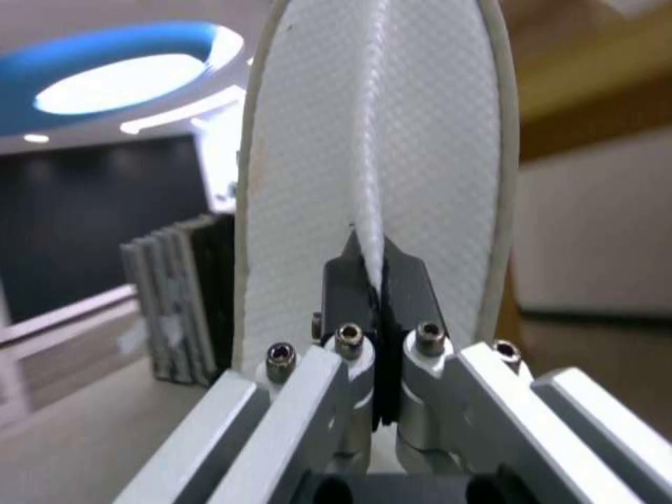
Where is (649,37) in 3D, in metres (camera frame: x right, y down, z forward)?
(0.616, -0.316, 0.651)

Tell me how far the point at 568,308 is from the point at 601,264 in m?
0.18

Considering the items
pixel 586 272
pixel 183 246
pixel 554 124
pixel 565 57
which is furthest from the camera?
pixel 183 246

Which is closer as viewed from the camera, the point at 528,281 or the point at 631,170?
the point at 631,170

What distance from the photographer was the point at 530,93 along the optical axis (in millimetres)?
830

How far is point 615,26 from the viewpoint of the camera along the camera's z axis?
26.85 inches

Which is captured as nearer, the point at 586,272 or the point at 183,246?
the point at 586,272

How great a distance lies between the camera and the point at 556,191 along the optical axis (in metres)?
1.36

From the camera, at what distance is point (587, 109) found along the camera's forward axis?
0.94 m

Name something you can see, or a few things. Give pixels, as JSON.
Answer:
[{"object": "slipper", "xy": [377, 141]}]

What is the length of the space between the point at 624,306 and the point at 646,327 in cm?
15.4

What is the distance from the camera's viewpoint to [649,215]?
117.2 cm

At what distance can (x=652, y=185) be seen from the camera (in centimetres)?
115.1

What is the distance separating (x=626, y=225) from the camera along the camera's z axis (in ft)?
4.00

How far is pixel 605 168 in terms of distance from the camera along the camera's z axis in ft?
4.05

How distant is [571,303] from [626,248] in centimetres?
25.3

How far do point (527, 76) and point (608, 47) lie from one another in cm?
15.7

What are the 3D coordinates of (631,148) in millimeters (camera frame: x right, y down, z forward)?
(1050, -277, 1177)
